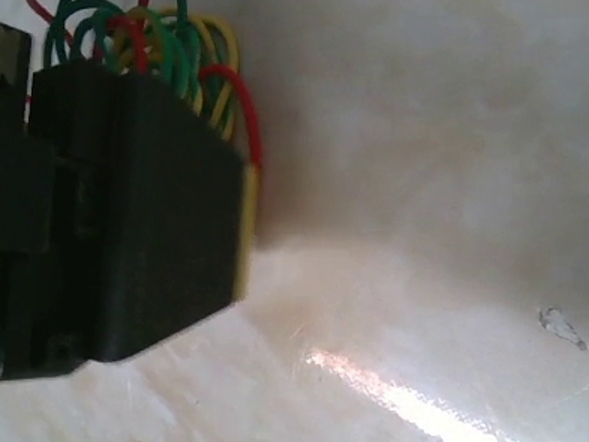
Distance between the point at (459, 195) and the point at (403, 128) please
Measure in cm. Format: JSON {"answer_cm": 2.3}
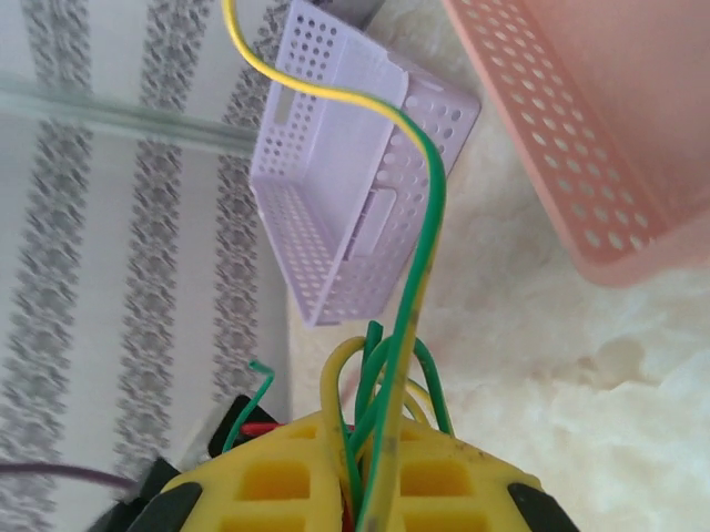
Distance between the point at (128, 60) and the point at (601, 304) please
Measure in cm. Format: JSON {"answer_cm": 67.2}
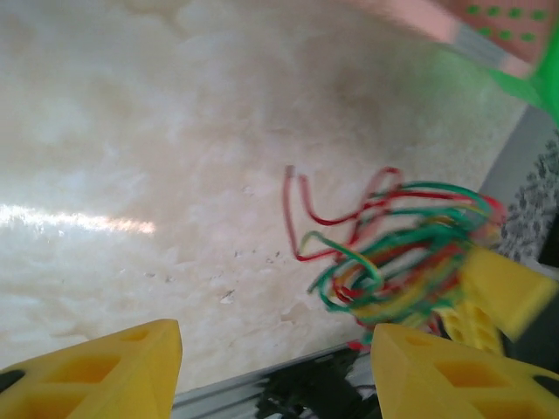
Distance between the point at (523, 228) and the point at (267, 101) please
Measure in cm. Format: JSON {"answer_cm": 58.5}
